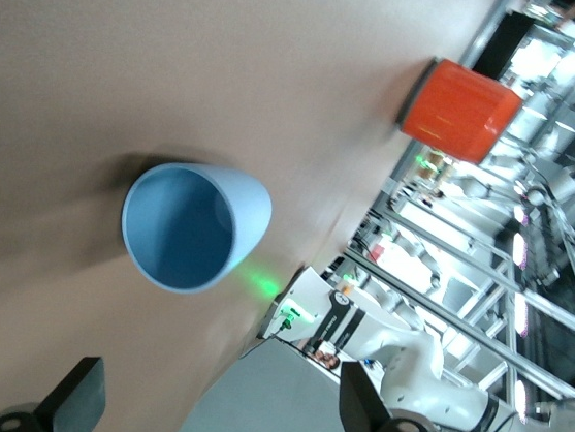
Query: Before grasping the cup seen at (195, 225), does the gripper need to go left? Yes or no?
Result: yes
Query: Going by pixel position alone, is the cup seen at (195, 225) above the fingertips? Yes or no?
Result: yes
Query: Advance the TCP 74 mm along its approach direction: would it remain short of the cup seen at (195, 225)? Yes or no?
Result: yes
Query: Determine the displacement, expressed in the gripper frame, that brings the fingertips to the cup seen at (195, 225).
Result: left by 29 mm, then up by 54 mm, then forward by 144 mm
